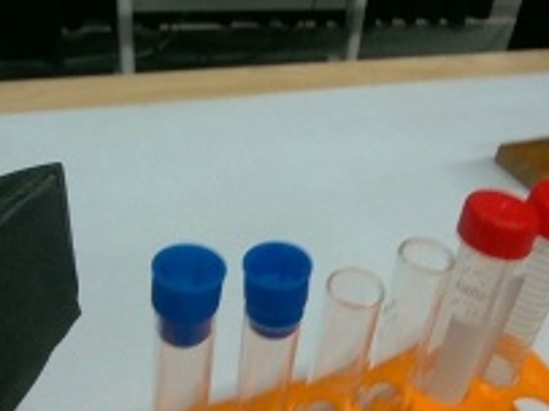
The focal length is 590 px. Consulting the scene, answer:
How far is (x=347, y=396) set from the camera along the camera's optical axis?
16.9cm

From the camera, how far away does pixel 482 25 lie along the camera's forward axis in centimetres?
268.2

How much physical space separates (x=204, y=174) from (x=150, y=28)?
1999mm

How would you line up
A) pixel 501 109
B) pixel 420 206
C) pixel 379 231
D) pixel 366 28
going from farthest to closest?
pixel 366 28 > pixel 501 109 > pixel 420 206 > pixel 379 231

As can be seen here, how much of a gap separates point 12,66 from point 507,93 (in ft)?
5.67

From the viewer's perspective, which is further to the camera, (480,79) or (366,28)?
(366,28)

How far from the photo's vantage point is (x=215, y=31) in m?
2.26

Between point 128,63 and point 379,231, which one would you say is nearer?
point 379,231

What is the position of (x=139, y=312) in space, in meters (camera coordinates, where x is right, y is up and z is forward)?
(-0.062, -0.049, 0.277)

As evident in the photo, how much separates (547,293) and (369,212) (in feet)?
0.60

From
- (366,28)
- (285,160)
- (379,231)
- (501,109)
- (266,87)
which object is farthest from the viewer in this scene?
(366,28)

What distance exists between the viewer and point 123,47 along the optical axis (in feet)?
5.62

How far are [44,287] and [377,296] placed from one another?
0.10 m

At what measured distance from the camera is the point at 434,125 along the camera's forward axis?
46.1cm

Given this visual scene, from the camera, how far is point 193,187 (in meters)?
0.36

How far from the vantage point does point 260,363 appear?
14.8cm

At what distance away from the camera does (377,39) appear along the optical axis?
93.43 inches

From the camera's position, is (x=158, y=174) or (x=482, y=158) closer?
(x=158, y=174)

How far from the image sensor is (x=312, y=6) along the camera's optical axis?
190.4cm

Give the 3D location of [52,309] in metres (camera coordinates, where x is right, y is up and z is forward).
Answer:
(-0.029, -0.013, 0.078)

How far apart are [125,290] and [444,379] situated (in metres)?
0.16

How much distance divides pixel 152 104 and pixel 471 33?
244.2 centimetres

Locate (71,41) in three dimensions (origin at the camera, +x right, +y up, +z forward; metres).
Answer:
(-0.715, 0.580, 2.067)
